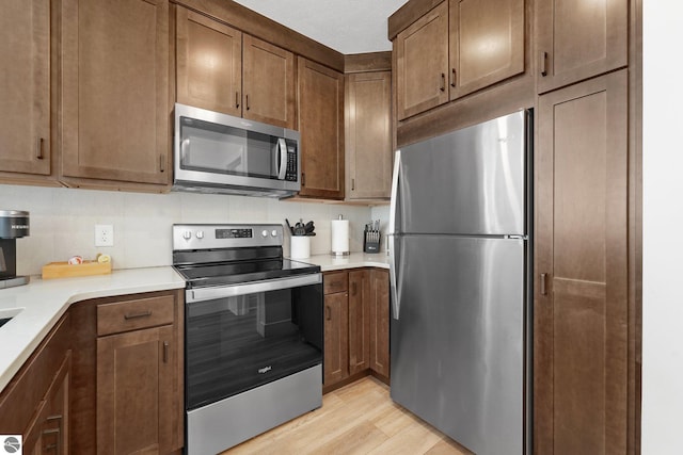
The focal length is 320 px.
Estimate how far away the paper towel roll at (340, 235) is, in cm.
262.3
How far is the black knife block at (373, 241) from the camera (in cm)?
285.0
